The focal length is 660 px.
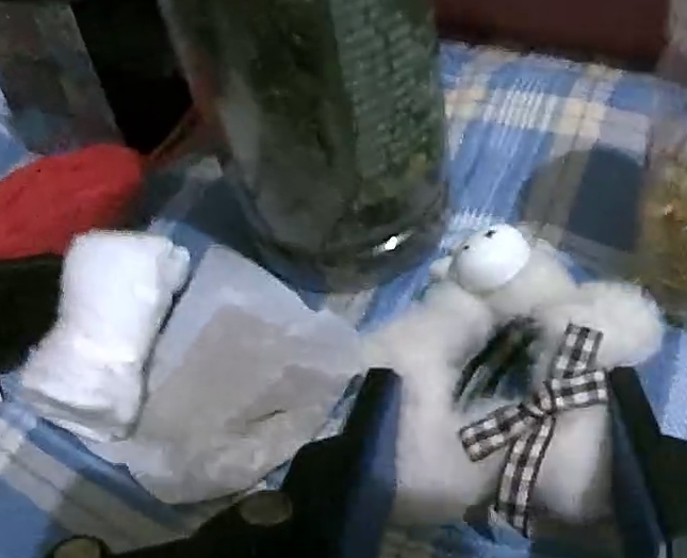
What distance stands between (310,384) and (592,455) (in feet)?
0.20

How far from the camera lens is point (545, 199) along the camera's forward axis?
16.7 centimetres

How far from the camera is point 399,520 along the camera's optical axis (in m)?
0.12

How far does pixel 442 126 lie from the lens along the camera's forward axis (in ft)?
0.48

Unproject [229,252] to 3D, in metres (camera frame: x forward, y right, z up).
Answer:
(0.162, -0.029, 0.006)

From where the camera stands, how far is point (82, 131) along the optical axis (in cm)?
20.3

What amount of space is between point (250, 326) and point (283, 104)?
54 mm

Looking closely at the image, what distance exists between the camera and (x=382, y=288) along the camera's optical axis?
16.1 cm

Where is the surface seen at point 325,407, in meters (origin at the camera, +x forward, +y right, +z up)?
(0.136, -0.004, -0.027)

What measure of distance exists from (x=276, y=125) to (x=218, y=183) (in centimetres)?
7.5

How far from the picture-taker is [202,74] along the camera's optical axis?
124 mm

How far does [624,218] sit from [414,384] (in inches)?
3.08

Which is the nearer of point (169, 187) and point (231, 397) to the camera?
point (231, 397)

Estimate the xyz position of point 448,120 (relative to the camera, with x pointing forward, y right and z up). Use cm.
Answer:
(19.3, 3.1, 4.8)

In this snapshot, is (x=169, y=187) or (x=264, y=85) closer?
(x=264, y=85)

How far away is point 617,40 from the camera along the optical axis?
0.632 feet

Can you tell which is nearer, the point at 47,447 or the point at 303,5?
the point at 303,5

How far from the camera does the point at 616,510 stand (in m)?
0.10

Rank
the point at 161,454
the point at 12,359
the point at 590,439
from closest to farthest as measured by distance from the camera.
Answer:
the point at 590,439 → the point at 161,454 → the point at 12,359

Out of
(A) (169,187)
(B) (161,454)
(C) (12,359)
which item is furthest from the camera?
(A) (169,187)

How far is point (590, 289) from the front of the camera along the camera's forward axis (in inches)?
4.72

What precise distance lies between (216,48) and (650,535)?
10.7 cm

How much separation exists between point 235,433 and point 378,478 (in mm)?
47
